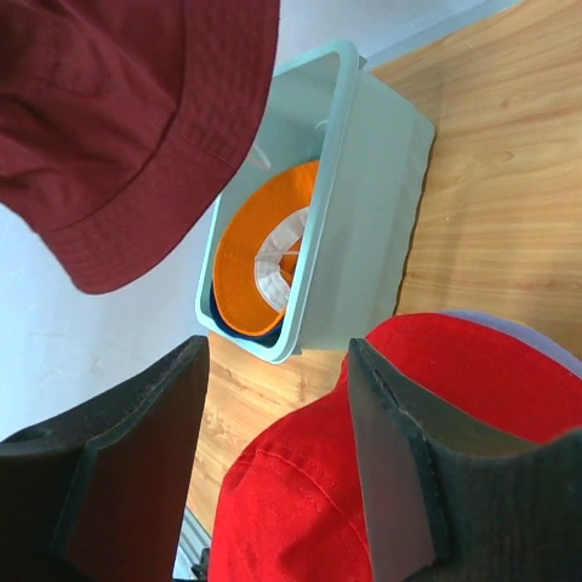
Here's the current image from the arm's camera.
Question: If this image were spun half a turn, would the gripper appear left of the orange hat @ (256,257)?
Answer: Yes

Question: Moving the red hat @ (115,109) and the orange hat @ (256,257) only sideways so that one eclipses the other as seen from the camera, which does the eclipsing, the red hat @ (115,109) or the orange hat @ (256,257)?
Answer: The red hat

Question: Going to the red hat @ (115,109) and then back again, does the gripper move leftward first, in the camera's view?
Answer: Yes

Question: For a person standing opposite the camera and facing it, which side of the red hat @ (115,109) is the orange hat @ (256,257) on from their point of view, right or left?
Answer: Left

